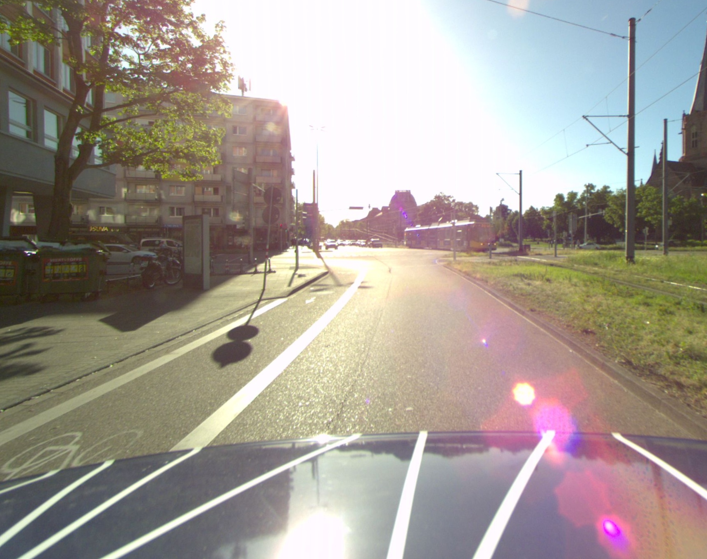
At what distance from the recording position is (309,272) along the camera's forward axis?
64.3 ft

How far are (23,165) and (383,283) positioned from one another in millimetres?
15088

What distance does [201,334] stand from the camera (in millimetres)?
7914

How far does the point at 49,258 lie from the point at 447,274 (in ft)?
43.5

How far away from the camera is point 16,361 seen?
6556mm

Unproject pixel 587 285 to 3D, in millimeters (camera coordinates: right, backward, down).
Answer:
(7552, -10910, 240)

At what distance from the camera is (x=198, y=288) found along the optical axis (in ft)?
42.1

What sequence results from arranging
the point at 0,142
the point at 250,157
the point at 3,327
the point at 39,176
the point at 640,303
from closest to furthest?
the point at 640,303, the point at 3,327, the point at 0,142, the point at 39,176, the point at 250,157

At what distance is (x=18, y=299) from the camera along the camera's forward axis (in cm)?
1090

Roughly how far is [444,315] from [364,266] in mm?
14166

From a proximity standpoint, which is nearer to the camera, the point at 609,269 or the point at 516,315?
the point at 516,315

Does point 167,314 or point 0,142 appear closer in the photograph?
point 167,314

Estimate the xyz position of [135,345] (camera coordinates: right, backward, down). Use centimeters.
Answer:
(-347, -722, 104)

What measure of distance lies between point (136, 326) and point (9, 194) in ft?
55.3

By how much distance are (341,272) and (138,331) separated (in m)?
11.7

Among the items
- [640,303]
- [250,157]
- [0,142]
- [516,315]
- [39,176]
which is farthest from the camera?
[250,157]

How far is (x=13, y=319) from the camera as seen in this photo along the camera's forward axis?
9.73 m

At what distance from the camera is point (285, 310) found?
10028mm

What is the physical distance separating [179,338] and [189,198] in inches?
1984

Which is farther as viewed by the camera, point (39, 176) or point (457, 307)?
point (39, 176)

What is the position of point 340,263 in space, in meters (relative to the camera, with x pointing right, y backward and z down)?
(-0.56, -25.36, -1.11)

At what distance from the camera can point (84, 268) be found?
1092 cm

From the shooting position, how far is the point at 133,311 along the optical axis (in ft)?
33.5
